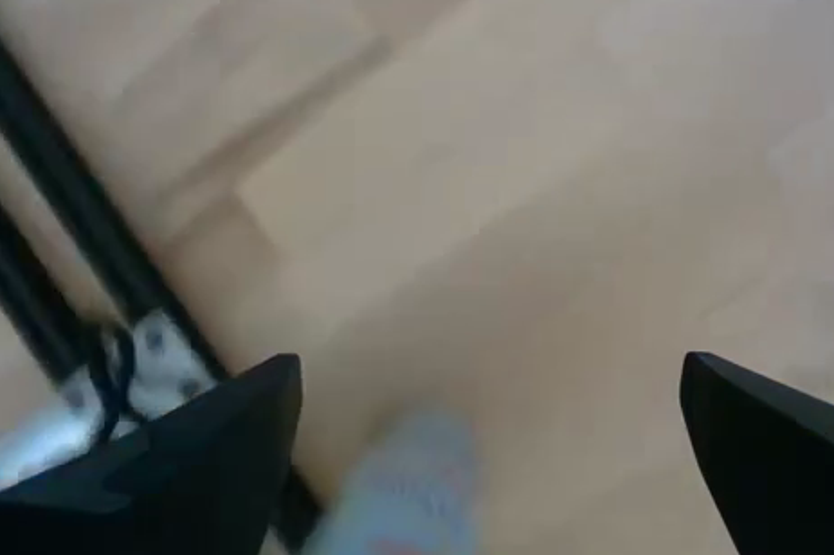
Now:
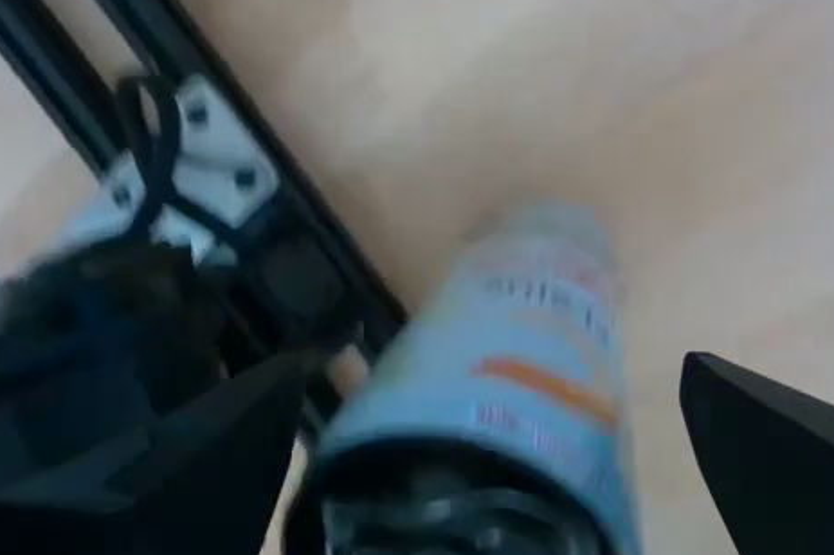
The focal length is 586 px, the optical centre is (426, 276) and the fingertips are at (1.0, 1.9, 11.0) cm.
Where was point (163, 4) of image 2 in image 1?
[136, 255]
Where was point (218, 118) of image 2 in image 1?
[171, 342]
